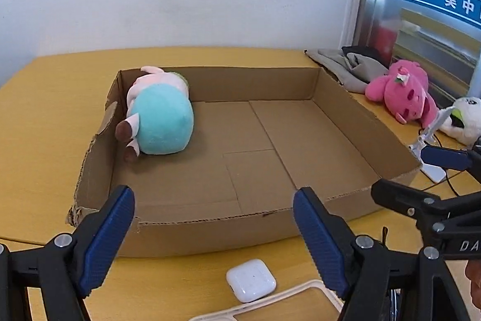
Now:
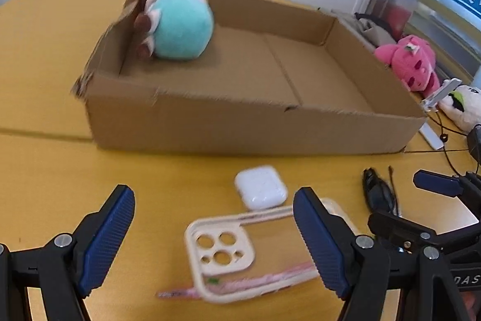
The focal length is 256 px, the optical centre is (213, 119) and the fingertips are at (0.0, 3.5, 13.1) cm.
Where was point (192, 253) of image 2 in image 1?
out of view
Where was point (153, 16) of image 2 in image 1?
[133, 123]
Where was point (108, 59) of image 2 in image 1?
[96, 174]
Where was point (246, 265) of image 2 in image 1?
out of view
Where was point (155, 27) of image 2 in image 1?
[136, 132]
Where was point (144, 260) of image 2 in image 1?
out of view
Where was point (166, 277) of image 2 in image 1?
out of view
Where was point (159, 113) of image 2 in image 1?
[145, 236]
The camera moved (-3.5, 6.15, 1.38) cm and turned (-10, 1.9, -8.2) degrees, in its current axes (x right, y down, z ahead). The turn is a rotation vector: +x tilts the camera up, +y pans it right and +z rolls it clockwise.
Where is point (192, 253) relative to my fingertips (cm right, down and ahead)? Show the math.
Same point in image 1: out of view, so can't triangulate
Depth ≈ 17.2 cm
Right of the camera ≈ -1.6 cm
Down from the camera ≈ 10.0 cm
Offset = (right, down, depth) - fingertips = (-1.6, 10.0, 17.2) - (0.0, 3.5, 13.1) = (-1.6, 6.5, 4.1) cm
Between the fingers? no
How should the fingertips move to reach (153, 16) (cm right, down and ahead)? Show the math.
Same point in image 1: (133, 123)
Lens distortion: too large to triangulate
Depth ≈ 28.6 cm
Right of the camera ≈ -7.2 cm
Down from the camera ≈ -12.4 cm
Offset = (right, down, depth) - fingertips = (-7.2, -12.4, 28.6) - (0.0, 3.5, 13.1) = (-7.2, -15.9, 15.5) cm
Between the fingers? no
